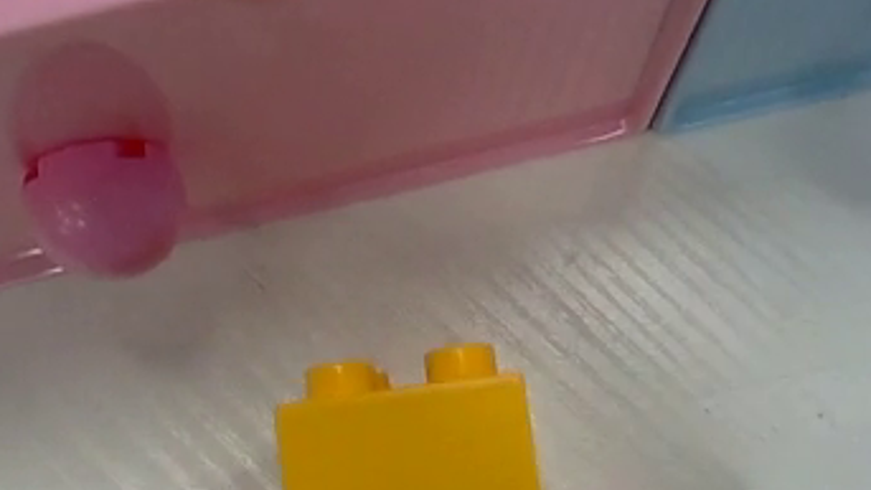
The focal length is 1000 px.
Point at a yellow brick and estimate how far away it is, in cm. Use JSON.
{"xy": [430, 460], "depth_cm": 12.2}
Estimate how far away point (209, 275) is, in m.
0.157
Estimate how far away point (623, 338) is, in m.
0.154
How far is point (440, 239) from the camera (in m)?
0.156
